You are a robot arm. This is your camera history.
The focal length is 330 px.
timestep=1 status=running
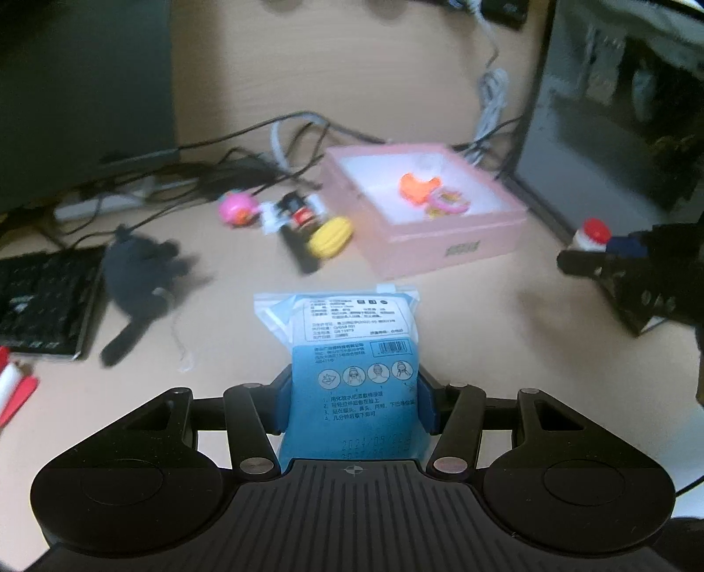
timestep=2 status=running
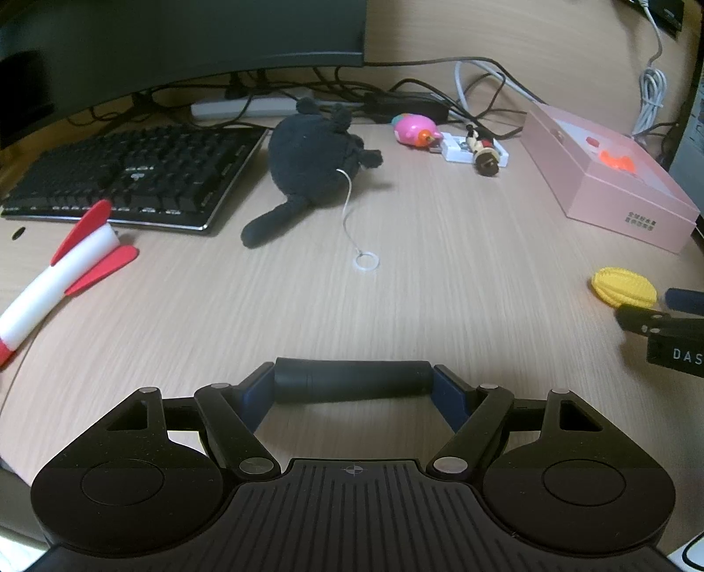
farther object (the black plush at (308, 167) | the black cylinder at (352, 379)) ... black plush
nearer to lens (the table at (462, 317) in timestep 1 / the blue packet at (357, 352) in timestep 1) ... blue packet
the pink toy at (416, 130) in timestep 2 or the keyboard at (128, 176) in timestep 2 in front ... keyboard
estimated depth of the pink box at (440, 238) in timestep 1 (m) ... 0.328
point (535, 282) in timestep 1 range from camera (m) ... 0.363
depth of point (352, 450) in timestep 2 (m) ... 0.140
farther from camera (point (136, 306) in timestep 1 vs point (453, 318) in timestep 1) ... point (453, 318) in timestep 1
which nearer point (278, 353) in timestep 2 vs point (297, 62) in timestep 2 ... point (278, 353) in timestep 2
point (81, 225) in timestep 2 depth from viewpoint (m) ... 0.183
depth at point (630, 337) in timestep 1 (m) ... 0.306
